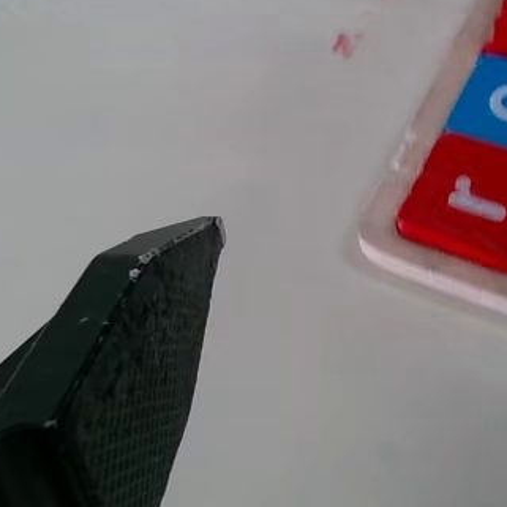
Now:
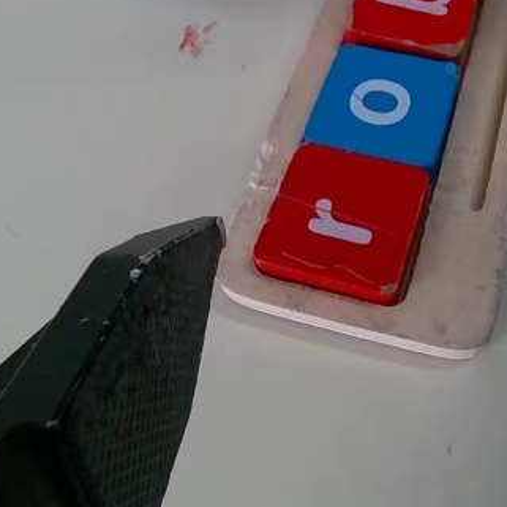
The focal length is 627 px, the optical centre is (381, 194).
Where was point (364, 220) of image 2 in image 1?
[499, 200]
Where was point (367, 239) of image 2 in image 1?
[501, 216]
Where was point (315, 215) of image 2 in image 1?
[454, 192]
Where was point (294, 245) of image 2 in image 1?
[434, 216]
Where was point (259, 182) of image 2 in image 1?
[402, 162]
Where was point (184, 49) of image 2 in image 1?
[336, 51]
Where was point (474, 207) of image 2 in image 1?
out of view
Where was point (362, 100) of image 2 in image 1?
[500, 101]
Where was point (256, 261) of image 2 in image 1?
[398, 227]
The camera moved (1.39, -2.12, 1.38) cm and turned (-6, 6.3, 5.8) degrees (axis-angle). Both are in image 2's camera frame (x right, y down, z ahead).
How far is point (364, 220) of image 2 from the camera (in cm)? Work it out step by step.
Match in image 1: (499, 200)
Lens distortion: small
With the camera's turn undone = (499, 200) rotated by (6, -6.3, -5.8) degrees = (426, 126)
Parallax in y = 126 − 220 = -94 px
Pixels from centre = 126 − 194 = -68 px
Depth = (focal length × move down − pixels from centre × move ahead) ÷ parallax = (627 × (-2.12) − (-68) × 1.38) ÷ (-94) = (-1329.24 − (-93.84)) ÷ (-94) = -1235.4 ÷ (-94) = 13.1 cm
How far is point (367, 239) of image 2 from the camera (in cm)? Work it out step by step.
Match in image 1: (501, 216)
Lens distortion: small
With the camera's turn undone = (501, 216) rotated by (6, -6.3, -5.8) degrees = (429, 142)
Parallax in y = 142 − 239 = -97 px
Pixels from centre = 142 − 194 = -52 px
Depth = (focal length × move down − pixels from centre × move ahead) ÷ parallax = (627 × (-2.12) − (-52) × 1.38) ÷ (-97) = (-1329.24 − (-71.76)) ÷ (-97) = -1257.48 ÷ (-97) = 13.0 cm
